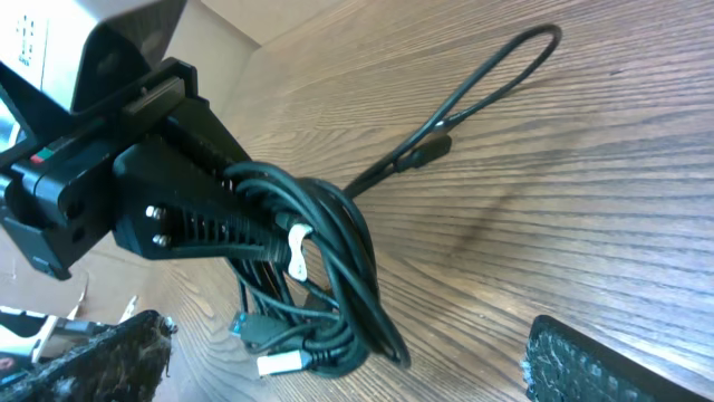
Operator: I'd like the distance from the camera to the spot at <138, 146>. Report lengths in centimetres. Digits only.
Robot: 13.7
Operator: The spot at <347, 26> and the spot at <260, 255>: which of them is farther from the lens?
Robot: spot at <347, 26>
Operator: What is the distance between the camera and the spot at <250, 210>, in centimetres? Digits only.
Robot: 15.3
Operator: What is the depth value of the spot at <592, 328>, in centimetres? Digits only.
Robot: 17.9
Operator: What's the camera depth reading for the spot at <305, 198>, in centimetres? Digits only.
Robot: 13.8
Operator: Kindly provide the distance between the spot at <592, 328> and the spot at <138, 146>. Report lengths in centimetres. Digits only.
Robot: 22.2
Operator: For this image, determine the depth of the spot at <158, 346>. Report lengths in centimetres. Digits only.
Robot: 8.8
